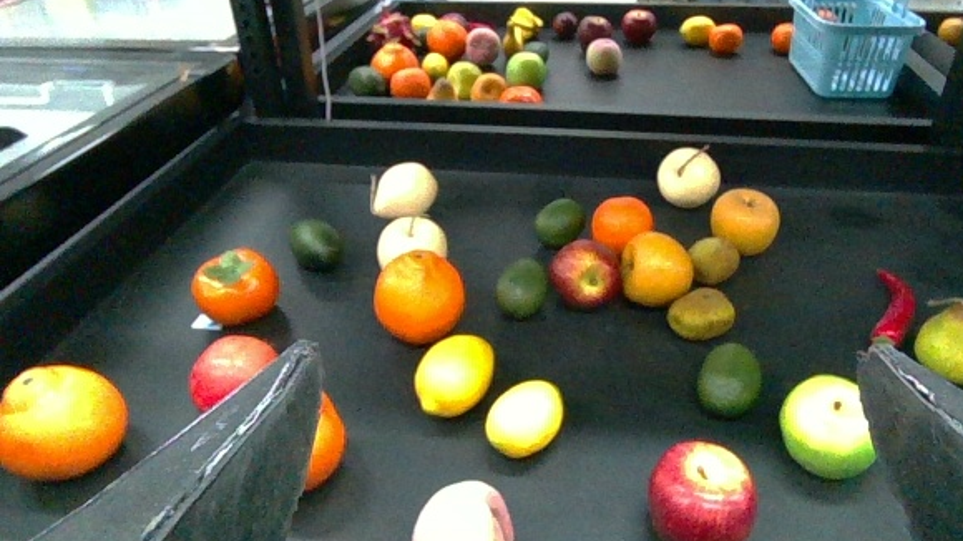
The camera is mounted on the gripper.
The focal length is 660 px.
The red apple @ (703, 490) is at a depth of 49cm.
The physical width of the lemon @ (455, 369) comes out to 7cm.
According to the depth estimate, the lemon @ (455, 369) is 61cm from the camera.
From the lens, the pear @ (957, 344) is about 67cm away.
